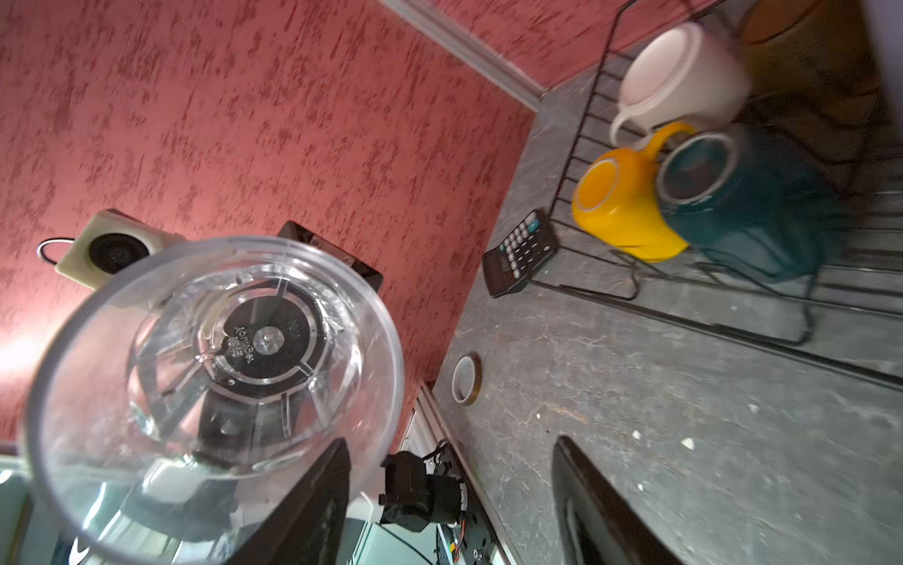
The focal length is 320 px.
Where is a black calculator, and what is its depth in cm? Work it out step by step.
Position in the image: (531, 244)
Opposite edges: (486, 286), (551, 228)
Size in the image = sqrt((551 - 486)^2 + (286 - 228)^2) = 87 px
Physical size: about 15.4 cm
Distance from the camera = focal length * physical size / size in the image = 320 * 15.4 / 87 = 56.6 cm
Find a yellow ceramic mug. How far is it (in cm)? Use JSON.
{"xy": [616, 206], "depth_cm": 28.9}
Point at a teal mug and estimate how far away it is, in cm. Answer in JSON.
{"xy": [750, 205], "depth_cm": 19.7}
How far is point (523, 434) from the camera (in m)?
0.464
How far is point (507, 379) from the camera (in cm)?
53.6
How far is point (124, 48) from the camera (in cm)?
53.5
